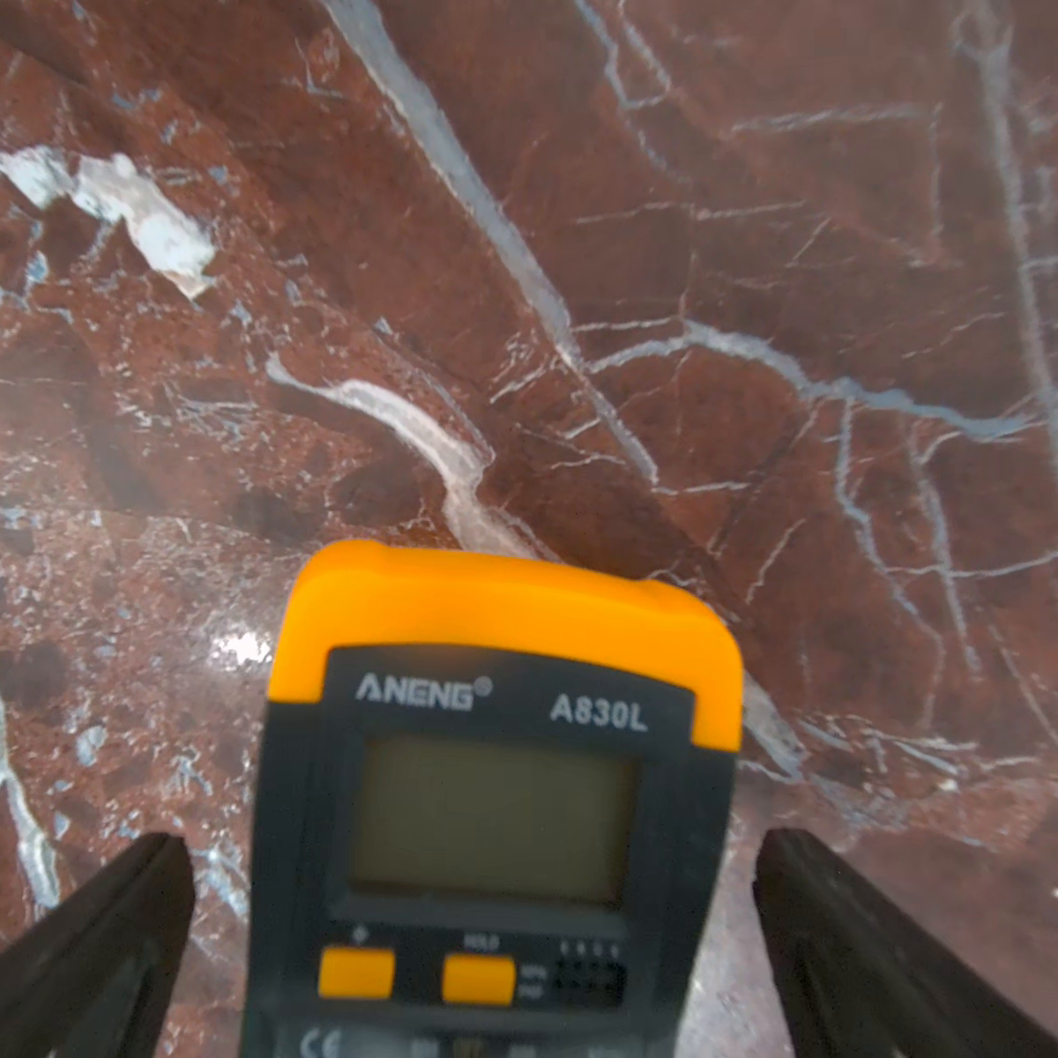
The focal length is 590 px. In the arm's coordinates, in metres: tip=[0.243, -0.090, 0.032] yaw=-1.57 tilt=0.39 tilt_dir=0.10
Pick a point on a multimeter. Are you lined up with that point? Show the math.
Multimeter: pixel (494, 779)
Spot straight below the gripper: (472, 861)
Offset right in the picture ≈ 0.004 m
Offset up in the picture ≈ 0.017 m
Picture right, in the arm's axes = (cos(yaw), sin(yaw)) = (cos(-1.57), sin(-1.57)) = (0.001, -1.000)
Picture up, in the arm's axes = (-sin(yaw), cos(yaw)) = (1.000, 0.001)
Move = offset right × picture right + offset up × picture up = 0.004 × (0.001, -1.000) + 0.017 × (1.000, 0.001) = (0.017, -0.004) m
Goal = tip + move = (0.243, -0.090) + (0.017, -0.004) = (0.260, -0.094) m
Distance to move = √(0.017² + (-0.004)²) = 0.017 m
Lined up (within 0.02 m)? 0.017 < 0.02, so yes
